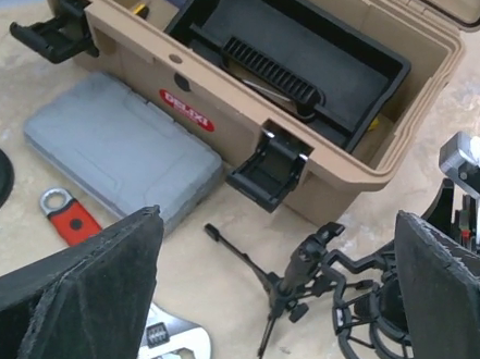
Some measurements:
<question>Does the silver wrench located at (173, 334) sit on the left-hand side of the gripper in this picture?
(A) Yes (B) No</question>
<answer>(A) Yes</answer>
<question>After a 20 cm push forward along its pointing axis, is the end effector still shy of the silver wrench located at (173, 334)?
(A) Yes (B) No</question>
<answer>(B) No</answer>
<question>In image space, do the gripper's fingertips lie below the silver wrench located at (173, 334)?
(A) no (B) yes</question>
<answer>(A) no</answer>
